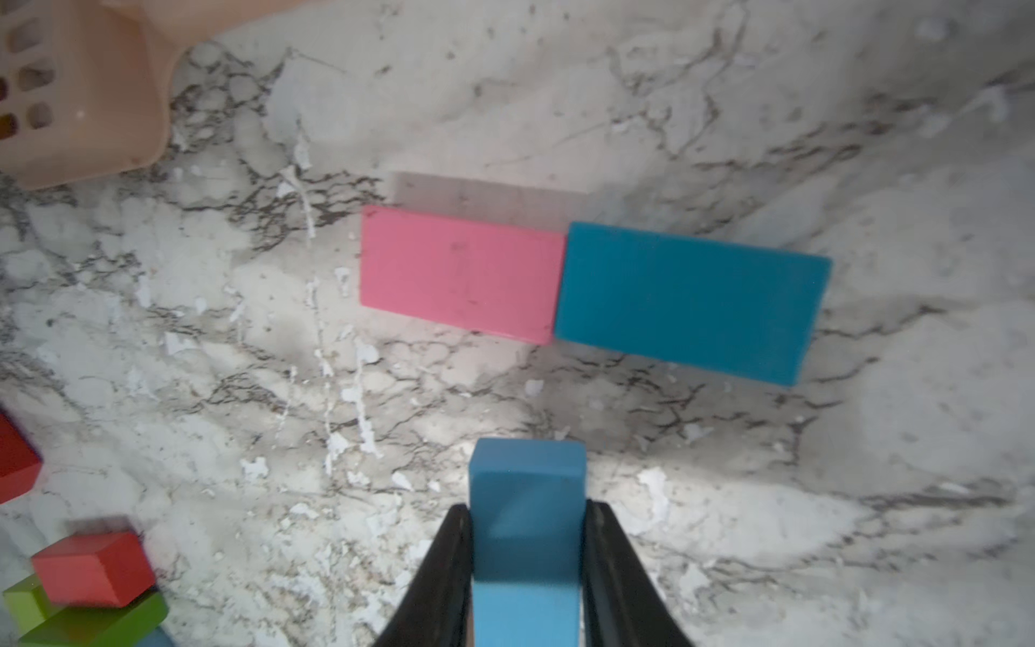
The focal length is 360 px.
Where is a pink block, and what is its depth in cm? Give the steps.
Position in the image: (459, 272)
Opposite edges: (361, 261), (559, 289)
Size in the image = sqrt((559 - 361)^2 + (289 - 261)^2) = 200 px
True size ≈ 5.9 cm
Depth = focal length * true size / size in the image = 360 * 5.9 / 200 = 10.6 cm
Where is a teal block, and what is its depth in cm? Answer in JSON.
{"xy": [692, 300], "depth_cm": 8.9}
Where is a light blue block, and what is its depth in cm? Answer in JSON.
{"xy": [526, 537], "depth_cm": 9.1}
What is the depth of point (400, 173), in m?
0.116
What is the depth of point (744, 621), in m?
0.116
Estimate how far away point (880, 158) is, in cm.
8.6
